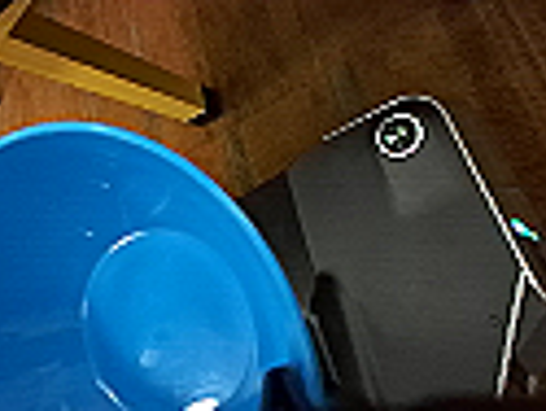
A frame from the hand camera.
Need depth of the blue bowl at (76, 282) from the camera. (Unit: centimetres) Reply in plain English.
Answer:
About 18.5 cm from the camera.
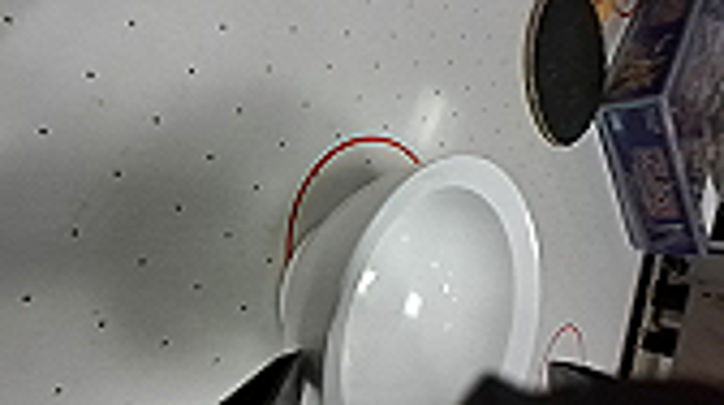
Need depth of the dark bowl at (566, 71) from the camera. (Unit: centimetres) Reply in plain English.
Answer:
About 36.9 cm from the camera.
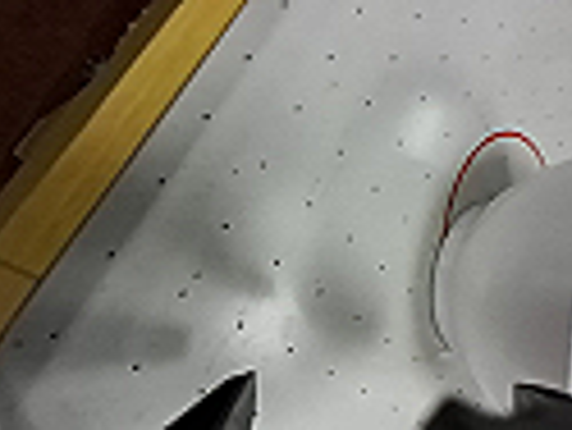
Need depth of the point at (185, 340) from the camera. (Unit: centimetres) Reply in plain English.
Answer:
About 14.1 cm from the camera.
